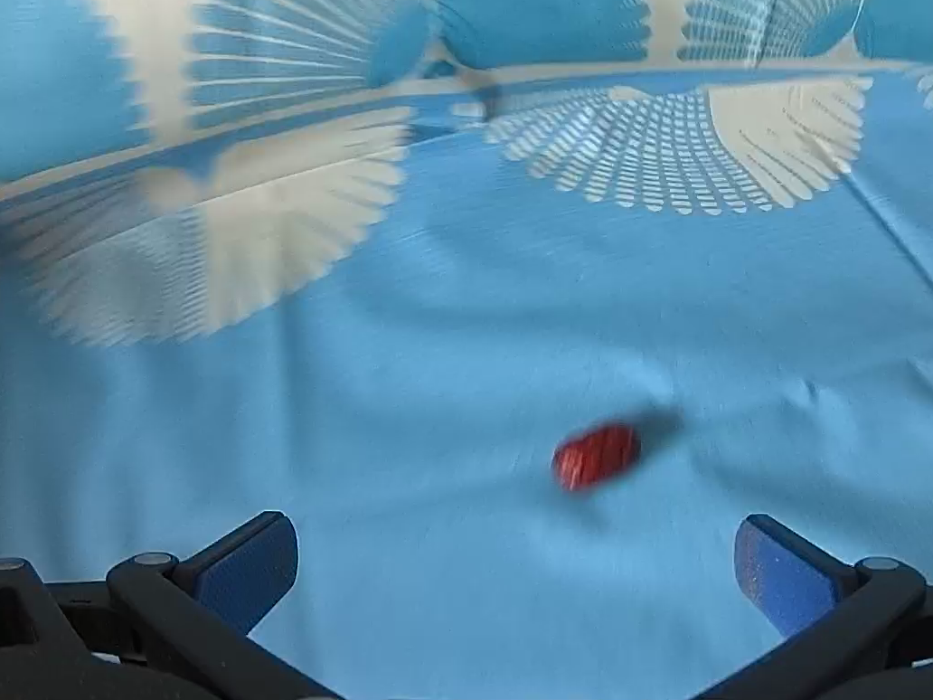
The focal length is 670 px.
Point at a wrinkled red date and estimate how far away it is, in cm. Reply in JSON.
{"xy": [602, 453], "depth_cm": 23.7}
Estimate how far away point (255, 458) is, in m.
0.256
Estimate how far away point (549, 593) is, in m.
0.219
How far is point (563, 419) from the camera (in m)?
0.261
